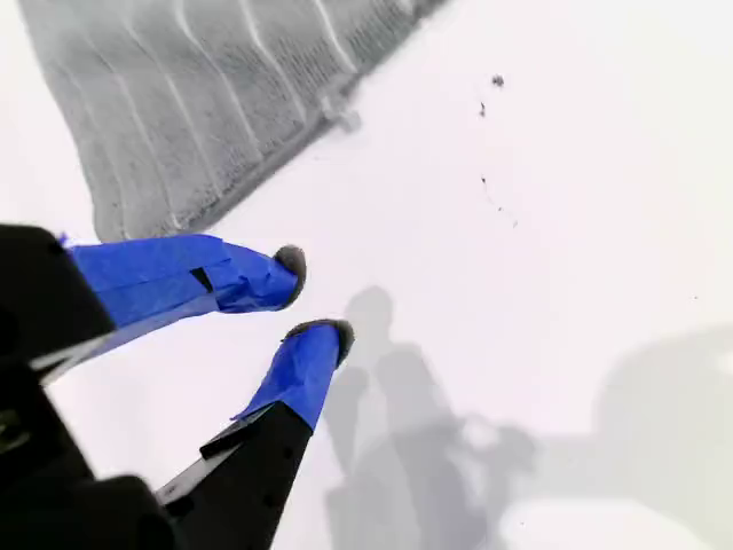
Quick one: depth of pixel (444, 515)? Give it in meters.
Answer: 0.165 meters
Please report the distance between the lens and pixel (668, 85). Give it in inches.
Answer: 5.2 inches
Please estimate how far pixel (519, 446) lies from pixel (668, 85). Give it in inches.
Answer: 4.2 inches
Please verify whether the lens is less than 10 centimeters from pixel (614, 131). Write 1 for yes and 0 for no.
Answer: 0
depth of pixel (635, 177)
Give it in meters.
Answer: 0.136 meters
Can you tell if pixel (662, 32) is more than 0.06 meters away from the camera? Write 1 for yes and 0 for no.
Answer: 1
